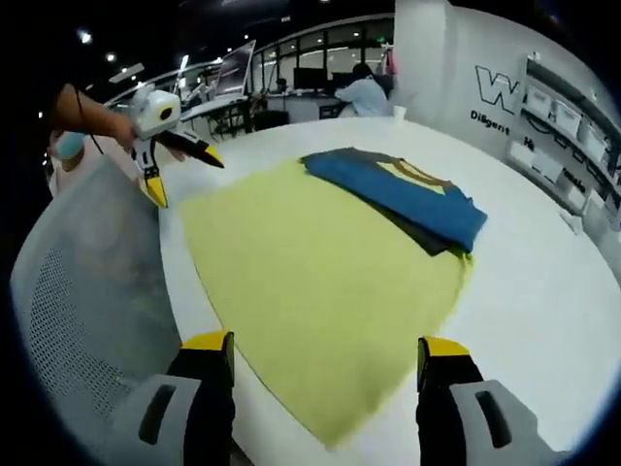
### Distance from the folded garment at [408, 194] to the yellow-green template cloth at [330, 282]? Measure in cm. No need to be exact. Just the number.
20

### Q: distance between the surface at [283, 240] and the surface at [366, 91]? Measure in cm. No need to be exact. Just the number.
217

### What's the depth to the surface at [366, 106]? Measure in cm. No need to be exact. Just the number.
177

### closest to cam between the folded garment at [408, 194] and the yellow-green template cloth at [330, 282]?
yellow-green template cloth

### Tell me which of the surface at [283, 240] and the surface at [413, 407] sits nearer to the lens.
surface at [413, 407]

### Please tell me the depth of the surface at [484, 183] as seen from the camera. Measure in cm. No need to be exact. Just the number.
40

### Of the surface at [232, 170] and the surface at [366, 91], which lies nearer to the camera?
surface at [232, 170]

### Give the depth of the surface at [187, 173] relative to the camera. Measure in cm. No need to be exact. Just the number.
38

